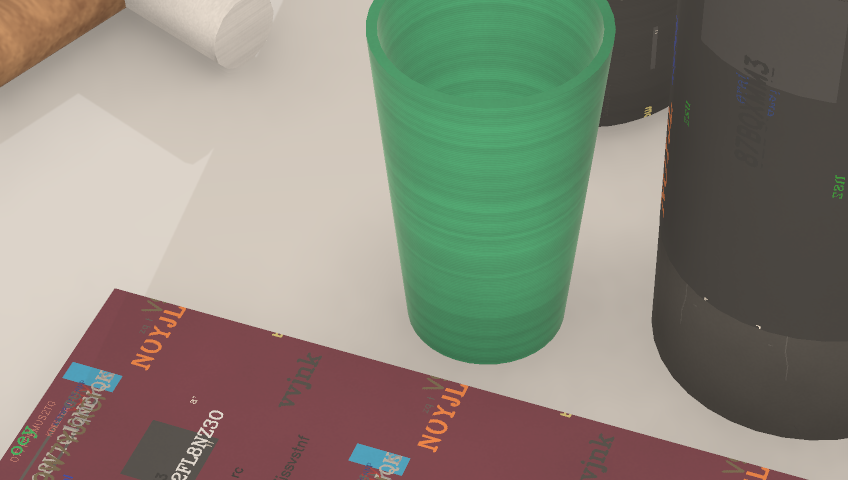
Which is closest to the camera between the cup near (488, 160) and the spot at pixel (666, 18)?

The cup near (488, 160).

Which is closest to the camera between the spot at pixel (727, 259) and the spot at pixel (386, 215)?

The spot at pixel (727, 259).

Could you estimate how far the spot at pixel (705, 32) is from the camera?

617 mm.

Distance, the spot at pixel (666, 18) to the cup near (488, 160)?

132 mm.

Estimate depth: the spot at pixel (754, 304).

659 mm.

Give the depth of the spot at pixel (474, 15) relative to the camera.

685 mm.

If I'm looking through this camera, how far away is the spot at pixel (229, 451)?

669 mm.

